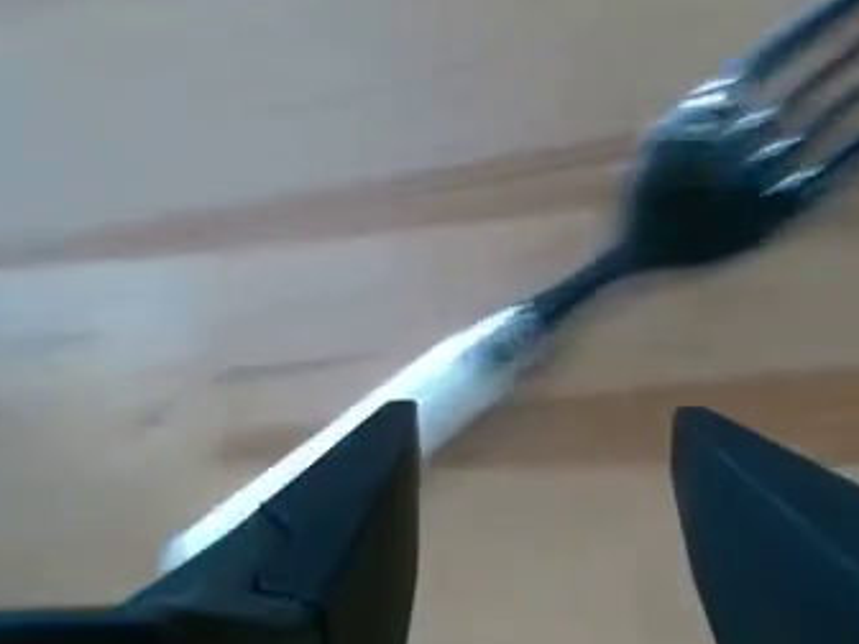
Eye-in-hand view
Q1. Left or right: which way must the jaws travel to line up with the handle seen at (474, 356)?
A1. Left

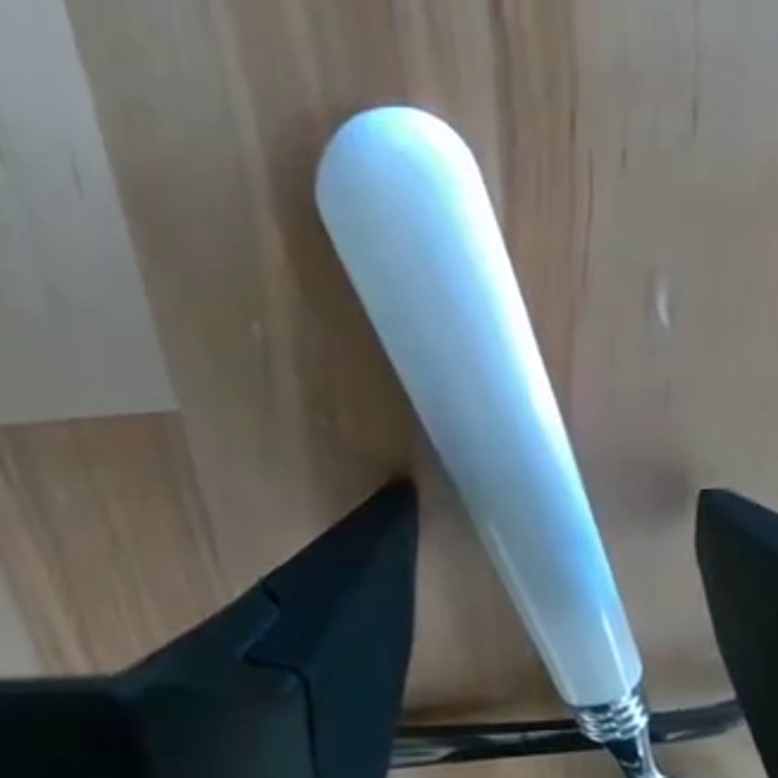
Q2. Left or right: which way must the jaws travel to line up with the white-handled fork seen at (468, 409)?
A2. Left

